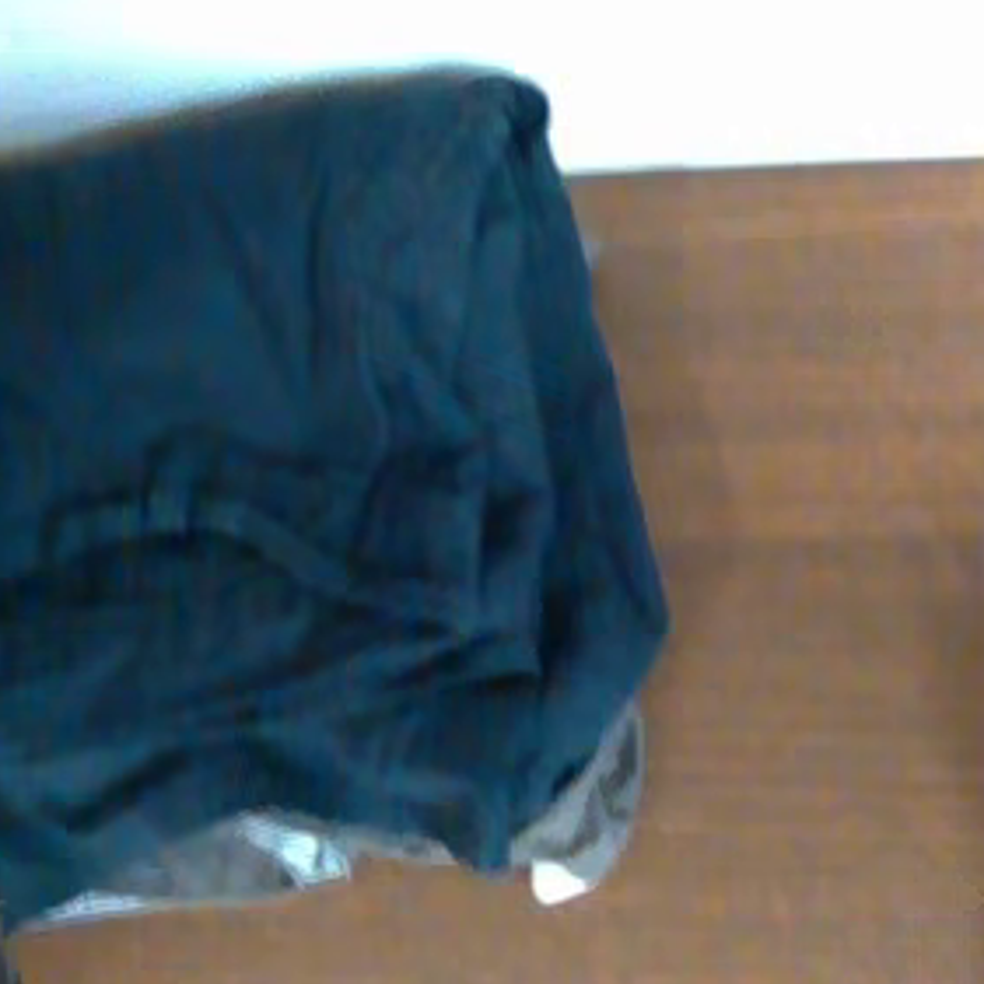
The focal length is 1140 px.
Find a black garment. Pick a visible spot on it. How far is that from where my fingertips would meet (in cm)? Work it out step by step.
Where the fingertips would meet: at (563, 941), depth ≈ 9.5 cm
Black garment: at (201, 537), depth ≈ 34.9 cm
Forward = object depth − fingertip depth = 34.9 − 9.5 = 25.4 cm
Right of the fingertips ≈ -11.4 cm
Down from the fingertips ≈ -3.4 cm
Distance = √(forward² + right² + down²) = √(25.4² + (-11.4)² + (-3.4)²) = 28.0 cm
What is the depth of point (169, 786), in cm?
33.3
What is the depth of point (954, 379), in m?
0.411
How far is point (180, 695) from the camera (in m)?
0.328
